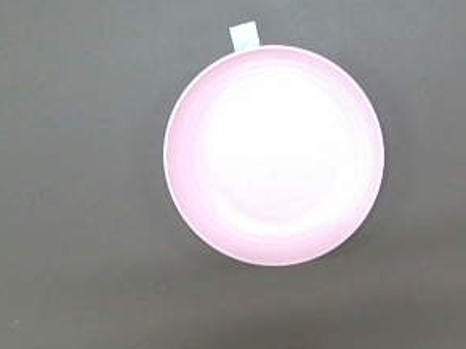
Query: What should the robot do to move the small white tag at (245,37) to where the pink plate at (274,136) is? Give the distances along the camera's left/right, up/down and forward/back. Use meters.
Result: Right by 0.026 metres, down by 0.090 metres, forward by 0.009 metres
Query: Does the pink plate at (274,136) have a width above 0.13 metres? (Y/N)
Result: Y
